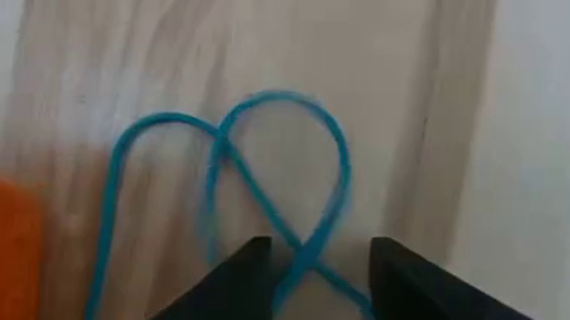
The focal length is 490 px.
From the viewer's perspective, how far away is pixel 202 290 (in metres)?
0.077

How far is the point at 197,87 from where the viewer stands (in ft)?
0.345

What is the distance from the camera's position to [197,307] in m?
0.071

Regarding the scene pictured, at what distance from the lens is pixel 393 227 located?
0.346ft

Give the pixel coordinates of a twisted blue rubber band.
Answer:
(274, 223)

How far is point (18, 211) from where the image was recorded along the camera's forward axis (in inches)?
3.49

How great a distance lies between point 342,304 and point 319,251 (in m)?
0.012

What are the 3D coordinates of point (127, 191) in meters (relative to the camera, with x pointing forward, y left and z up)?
(0.104, 0.034, -0.007)

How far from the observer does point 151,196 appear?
104 mm

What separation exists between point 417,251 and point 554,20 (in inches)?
2.35

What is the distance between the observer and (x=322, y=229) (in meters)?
0.105

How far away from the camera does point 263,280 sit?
3.44 inches

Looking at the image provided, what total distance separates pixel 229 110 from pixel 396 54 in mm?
38

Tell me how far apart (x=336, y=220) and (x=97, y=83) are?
0.194ft

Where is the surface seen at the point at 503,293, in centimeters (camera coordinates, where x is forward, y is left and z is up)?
(10.6, -4.8, -2.9)
